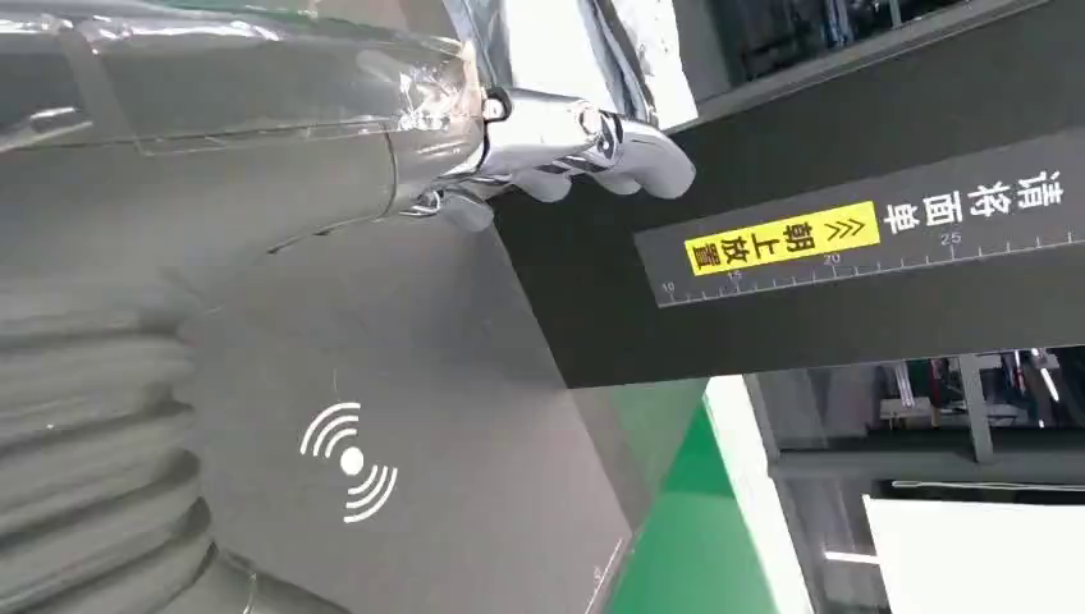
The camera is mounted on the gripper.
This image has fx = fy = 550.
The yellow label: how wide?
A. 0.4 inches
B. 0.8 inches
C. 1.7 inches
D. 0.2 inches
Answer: B
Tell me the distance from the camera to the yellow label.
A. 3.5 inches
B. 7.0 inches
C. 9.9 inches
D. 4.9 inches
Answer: C
